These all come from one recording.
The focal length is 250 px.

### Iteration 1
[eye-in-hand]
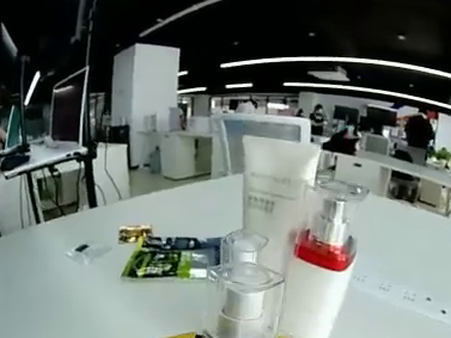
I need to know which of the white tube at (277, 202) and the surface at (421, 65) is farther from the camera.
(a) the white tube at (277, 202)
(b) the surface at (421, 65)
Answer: b

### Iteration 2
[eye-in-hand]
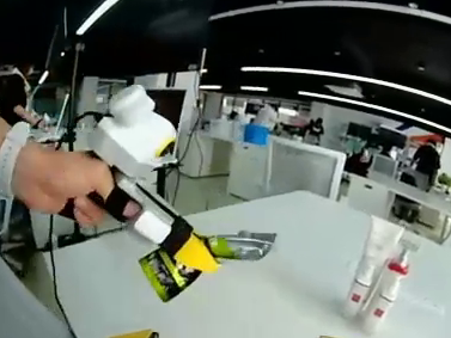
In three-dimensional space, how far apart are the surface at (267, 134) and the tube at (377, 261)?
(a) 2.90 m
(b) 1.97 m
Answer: a
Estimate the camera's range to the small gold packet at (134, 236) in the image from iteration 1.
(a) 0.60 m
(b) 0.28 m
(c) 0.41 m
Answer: c
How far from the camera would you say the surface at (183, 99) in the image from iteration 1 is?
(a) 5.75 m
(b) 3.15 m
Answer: a
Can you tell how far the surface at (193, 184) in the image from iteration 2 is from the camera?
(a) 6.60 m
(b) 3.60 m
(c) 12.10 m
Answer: b
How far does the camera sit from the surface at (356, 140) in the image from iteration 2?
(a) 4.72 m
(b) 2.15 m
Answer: a
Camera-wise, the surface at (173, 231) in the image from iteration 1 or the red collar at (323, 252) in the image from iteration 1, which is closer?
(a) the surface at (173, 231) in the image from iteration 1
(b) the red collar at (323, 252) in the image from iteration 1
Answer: b
